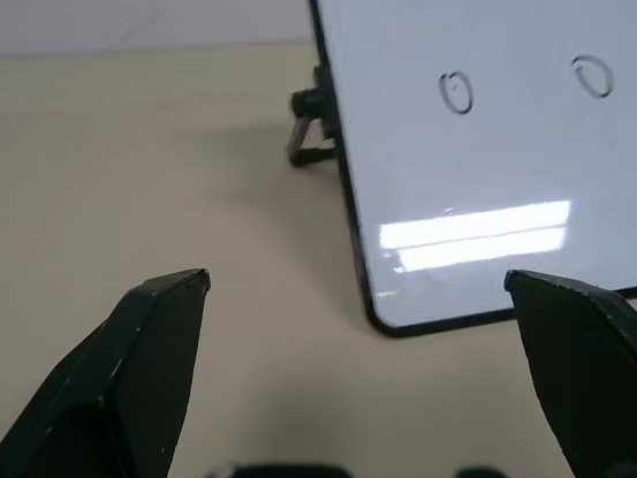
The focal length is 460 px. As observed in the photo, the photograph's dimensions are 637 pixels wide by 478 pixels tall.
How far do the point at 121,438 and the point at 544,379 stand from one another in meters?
0.076

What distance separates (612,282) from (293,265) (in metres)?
0.146

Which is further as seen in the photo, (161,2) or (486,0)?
(161,2)

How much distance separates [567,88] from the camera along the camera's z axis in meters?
0.220

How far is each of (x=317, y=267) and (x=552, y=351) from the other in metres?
0.148

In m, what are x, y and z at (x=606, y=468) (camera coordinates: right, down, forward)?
(0.045, 0.036, 0.069)

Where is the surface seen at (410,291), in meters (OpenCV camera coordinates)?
(0.038, 0.022, 0.188)

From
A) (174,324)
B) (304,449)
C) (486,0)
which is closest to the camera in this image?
(174,324)

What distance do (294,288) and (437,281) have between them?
6.6 cm

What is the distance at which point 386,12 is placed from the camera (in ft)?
0.720

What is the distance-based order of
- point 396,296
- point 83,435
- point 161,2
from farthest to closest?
point 161,2, point 396,296, point 83,435

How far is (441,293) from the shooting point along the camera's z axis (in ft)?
0.620

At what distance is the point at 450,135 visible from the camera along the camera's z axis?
0.208 meters

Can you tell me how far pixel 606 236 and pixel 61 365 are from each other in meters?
0.219

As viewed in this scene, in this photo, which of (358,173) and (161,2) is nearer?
(358,173)

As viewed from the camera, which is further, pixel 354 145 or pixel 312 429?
pixel 354 145

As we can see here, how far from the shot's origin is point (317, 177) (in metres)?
0.289

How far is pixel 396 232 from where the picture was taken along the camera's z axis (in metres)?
0.194

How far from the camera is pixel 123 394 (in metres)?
0.062

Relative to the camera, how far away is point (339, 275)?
0.722 feet

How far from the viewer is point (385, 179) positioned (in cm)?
20.0

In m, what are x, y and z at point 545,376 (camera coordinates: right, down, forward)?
(0.044, 0.027, 0.087)

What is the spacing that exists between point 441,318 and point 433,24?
141 millimetres
